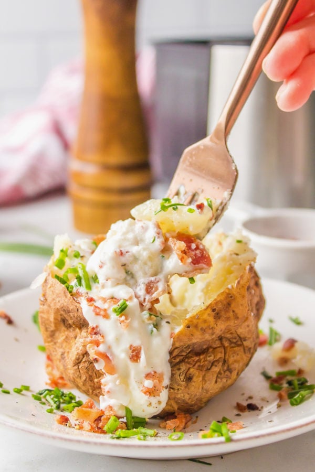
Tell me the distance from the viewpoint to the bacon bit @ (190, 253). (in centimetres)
approx. 40.1 centimeters
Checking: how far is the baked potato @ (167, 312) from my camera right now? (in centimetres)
approx. 43.1 centimeters
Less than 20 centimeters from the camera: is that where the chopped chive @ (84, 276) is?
nope
